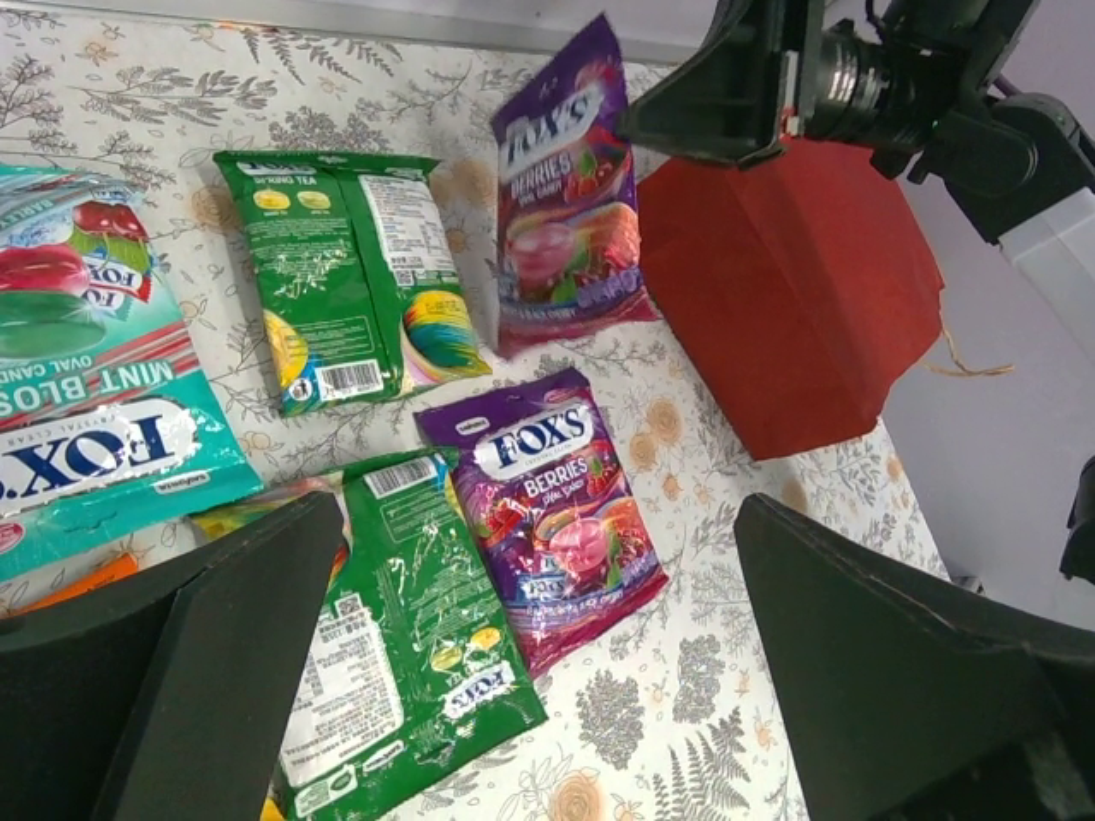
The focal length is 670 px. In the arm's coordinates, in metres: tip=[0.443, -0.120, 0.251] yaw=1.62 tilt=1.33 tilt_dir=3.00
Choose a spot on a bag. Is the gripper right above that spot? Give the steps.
Bag: pixel (115, 437)
Going straight down, the gripper lands at: (248, 601)
Gap right in the image ~ -0.072 m
Gap up in the image ~ 0.062 m
Image right, in the arm's axes = (cos(yaw), sin(yaw)) = (cos(1.62), sin(1.62)) = (-0.049, 0.999)
Image up, in the arm's axes = (-sin(yaw), cos(yaw)) = (-0.999, -0.049)
Move = gap right * image right + gap up * image up = -0.072 * (-0.049, 0.999) + 0.062 * (-0.999, -0.049) = (-0.058, -0.075) m
New position = tip + move = (0.443, -0.120) + (-0.058, -0.075) = (0.385, -0.195) m
Length of the move = sqrt((-0.058)**2 + (-0.075)**2) = 0.095 m
Lined up (within 0.02 m)? 0.095 >= 0.02, so no
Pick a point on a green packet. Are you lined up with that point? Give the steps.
Green packet: pixel (366, 320)
Going straight down, the gripper lands at: (248, 601)
Gap right in the image ~ 0.032 m
Gap up in the image ~ 0.154 m
Image right, in the arm's axes = (cos(yaw), sin(yaw)) = (cos(1.62), sin(1.62)) = (-0.049, 0.999)
Image up, in the arm's axes = (-sin(yaw), cos(yaw)) = (-0.999, -0.049)
Move = gap right * image right + gap up * image up = 0.032 * (-0.049, 0.999) + 0.154 * (-0.999, -0.049) = (-0.155, 0.024) m
New position = tip + move = (0.443, -0.120) + (-0.155, 0.024) = (0.288, -0.096) m
Length of the move = sqrt((-0.155)**2 + 0.024**2) = 0.157 m
Lined up (within 0.02 m)? 0.157 >= 0.02, so no
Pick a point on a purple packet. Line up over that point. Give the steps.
Purple packet: pixel (568, 218)
Going straight down, the gripper lands at: (248, 601)
Gap right in the image ~ 0.110 m
Gap up in the image ~ 0.210 m
Image right, in the arm's axes = (cos(yaw), sin(yaw)) = (cos(1.62), sin(1.62)) = (-0.049, 0.999)
Image up, in the arm's axes = (-sin(yaw), cos(yaw)) = (-0.999, -0.049)
Move = gap right * image right + gap up * image up = 0.110 * (-0.049, 0.999) + 0.210 * (-0.999, -0.049) = (-0.215, 0.100) m
New position = tip + move = (0.443, -0.120) + (-0.215, 0.100) = (0.228, -0.020) m
Length of the move = sqrt((-0.215)**2 + 0.100**2) = 0.237 m
Lined up before the move (within 0.02 m)? 0.237 >= 0.02, so no
